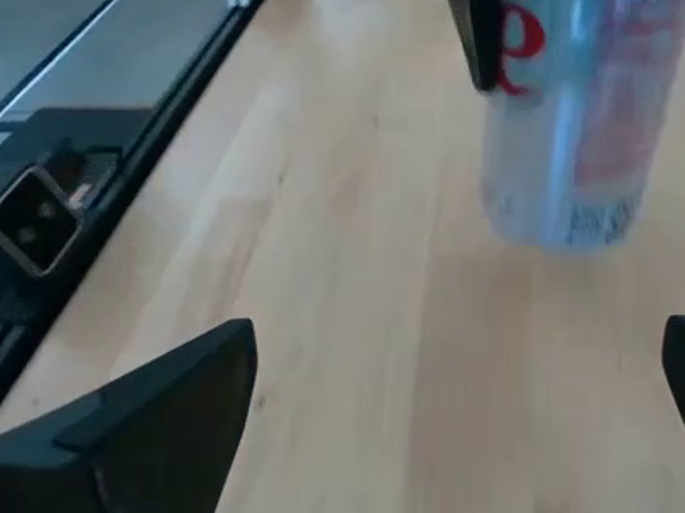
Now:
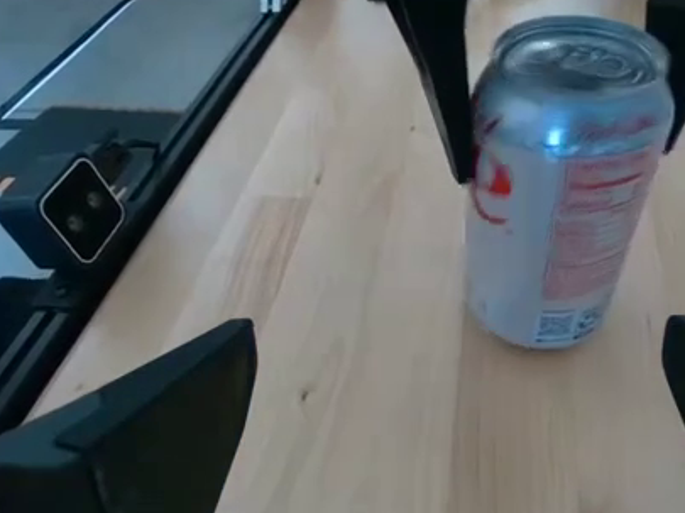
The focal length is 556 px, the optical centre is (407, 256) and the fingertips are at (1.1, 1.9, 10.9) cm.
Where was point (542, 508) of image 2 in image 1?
out of view
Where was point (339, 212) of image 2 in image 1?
[303, 212]
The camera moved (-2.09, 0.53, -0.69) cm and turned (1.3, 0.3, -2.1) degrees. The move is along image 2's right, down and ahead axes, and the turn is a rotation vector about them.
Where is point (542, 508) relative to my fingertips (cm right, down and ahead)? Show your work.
In image 1: out of view, so can't triangulate
Depth by eye ≈ 19.6 cm
Right of the camera = (x - centre x) × depth / focal length = (542 - 407) × 19.6 / 556 = 4.8 cm
Down from the camera = (y - centre y) × depth / focal length = (508 - 256) × 19.6 / 556 = 8.9 cm
Offset = (right, down, depth) - fingertips = (4.8, 8.9, 19.6) - (1.1, 1.9, 10.9) = (3.7, 7.0, 8.7) cm
Between the fingers? no
